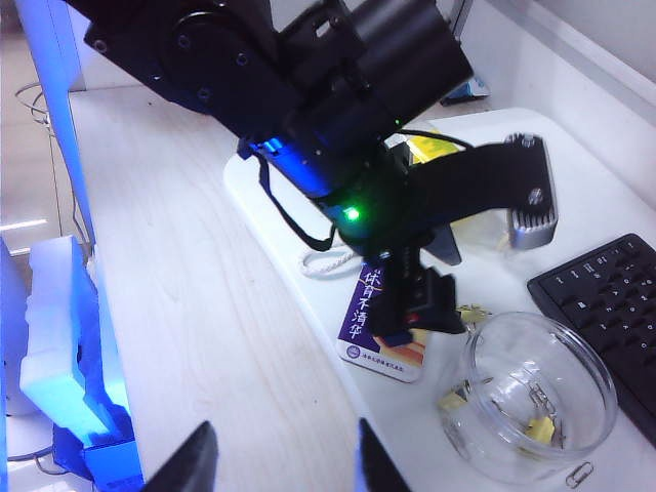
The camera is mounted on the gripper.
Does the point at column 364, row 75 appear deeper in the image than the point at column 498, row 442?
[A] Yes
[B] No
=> [B]
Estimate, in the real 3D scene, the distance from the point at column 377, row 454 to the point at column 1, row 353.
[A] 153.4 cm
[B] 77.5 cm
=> [B]
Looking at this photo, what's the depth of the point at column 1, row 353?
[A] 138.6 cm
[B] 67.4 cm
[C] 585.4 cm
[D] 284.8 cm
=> [B]
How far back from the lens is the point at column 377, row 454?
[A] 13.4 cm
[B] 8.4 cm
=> [B]
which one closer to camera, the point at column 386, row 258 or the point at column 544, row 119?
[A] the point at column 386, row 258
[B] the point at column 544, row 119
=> [A]
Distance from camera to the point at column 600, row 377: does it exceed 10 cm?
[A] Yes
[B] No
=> [A]
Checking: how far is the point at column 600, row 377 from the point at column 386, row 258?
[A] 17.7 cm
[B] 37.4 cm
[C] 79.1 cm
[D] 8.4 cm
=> [A]
